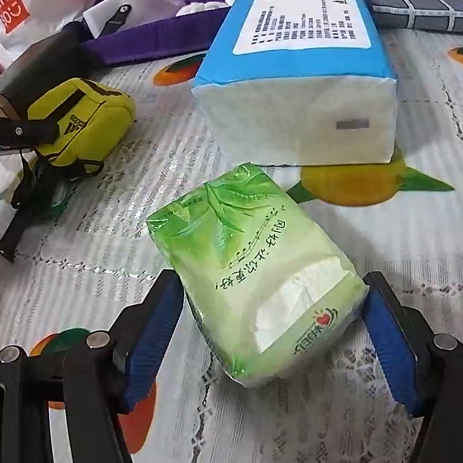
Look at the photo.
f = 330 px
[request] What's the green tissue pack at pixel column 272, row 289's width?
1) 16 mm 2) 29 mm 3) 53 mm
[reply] 3
